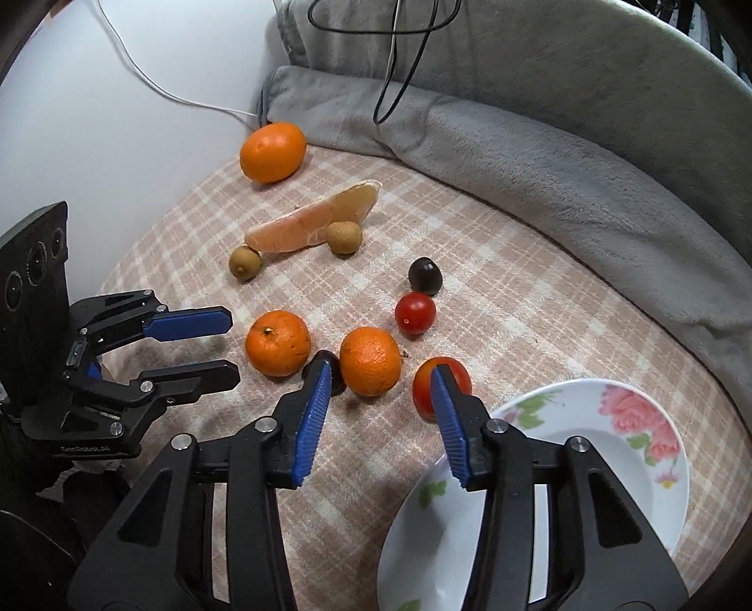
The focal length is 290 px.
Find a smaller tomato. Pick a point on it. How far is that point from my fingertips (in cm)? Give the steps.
Where the fingertips would meet: pixel (380, 376), depth: about 12.9 cm
Smaller tomato: pixel (416, 308), depth: about 15.9 cm
Forward = object depth - fingertip depth = 15.9 - 12.9 = 3.0 cm
Right of the fingertips: about 2.0 cm
Down from the fingertips: about -3.0 cm
Distance = sqrt(forward^2 + right^2 + down^2) = sqrt(3.0^2 + 2.0^2 + (-3.0)^2) = 4.7 cm
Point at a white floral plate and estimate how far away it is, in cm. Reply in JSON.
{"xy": [432, 539], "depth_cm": 9.5}
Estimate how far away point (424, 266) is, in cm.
17.5
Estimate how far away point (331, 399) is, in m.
0.160
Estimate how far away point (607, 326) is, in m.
0.152
